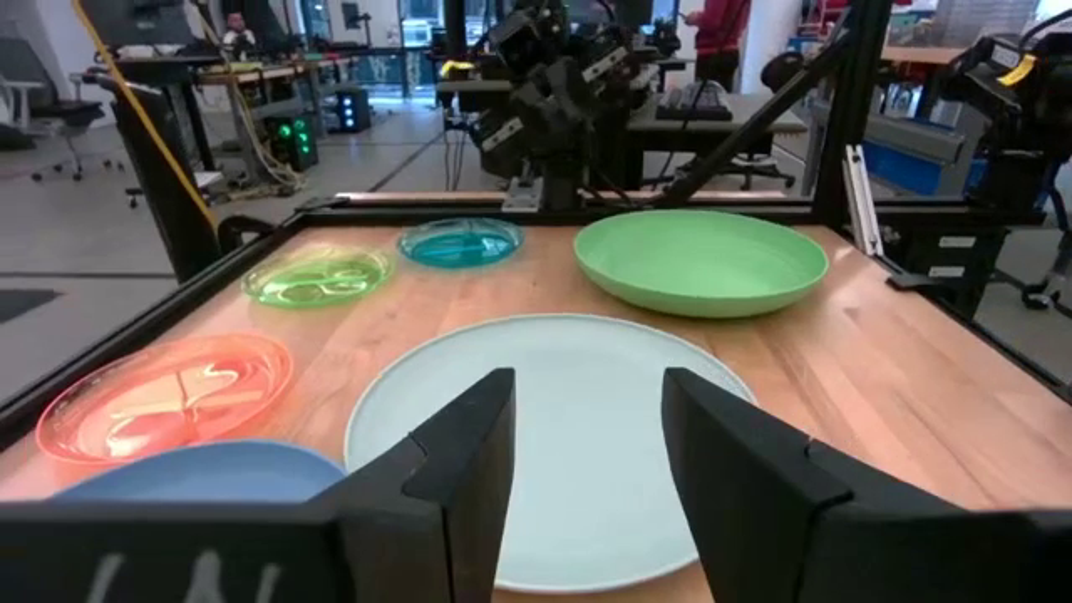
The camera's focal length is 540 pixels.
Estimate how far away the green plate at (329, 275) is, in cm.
56.9
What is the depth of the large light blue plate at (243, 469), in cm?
29.9
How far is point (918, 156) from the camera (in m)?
2.18
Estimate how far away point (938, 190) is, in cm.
211.2
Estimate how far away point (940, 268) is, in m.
0.74
